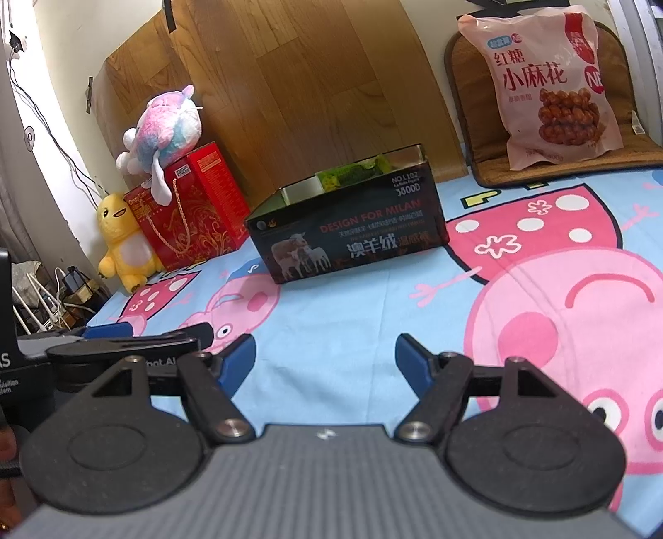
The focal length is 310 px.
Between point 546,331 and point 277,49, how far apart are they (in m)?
0.541

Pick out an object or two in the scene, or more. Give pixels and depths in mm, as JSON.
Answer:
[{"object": "red gift box", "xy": [191, 203], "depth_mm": 524}, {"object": "pastel plush", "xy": [164, 125], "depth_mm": 440}, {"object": "pink snack bag", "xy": [555, 87], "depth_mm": 271}, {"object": "yellow plush", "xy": [122, 241], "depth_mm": 570}, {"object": "black tin box", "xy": [352, 232], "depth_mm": 307}]

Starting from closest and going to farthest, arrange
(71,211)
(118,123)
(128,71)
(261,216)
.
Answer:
1. (261,216)
2. (128,71)
3. (118,123)
4. (71,211)

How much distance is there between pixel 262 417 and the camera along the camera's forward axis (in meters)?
0.201

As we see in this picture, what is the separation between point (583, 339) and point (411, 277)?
0.160 meters

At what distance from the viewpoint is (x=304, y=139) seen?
0.526m

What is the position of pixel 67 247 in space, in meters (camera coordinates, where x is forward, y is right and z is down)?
(0.696, -0.777, -0.055)

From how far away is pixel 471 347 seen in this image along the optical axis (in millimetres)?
180

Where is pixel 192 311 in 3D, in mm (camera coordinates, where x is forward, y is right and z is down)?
(399, -182, 63)

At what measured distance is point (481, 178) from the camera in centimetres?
39.7

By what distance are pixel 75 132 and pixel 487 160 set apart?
1.066m

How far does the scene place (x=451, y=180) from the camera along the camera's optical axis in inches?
18.02

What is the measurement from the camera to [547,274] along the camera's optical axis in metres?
0.194

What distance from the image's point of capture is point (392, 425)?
159 millimetres

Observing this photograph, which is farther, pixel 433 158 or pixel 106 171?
pixel 106 171

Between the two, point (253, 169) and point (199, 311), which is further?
point (253, 169)

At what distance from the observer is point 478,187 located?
15.17 inches

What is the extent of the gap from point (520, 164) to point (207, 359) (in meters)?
0.458
